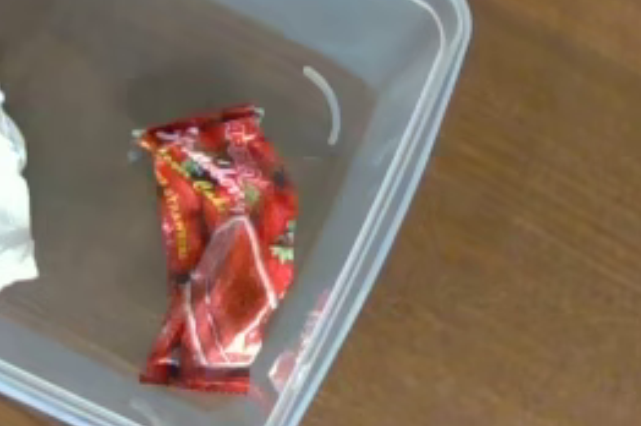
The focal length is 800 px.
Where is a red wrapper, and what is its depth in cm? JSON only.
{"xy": [223, 187], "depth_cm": 32.1}
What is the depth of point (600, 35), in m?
0.412
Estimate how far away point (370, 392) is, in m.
0.343
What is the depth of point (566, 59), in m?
0.404
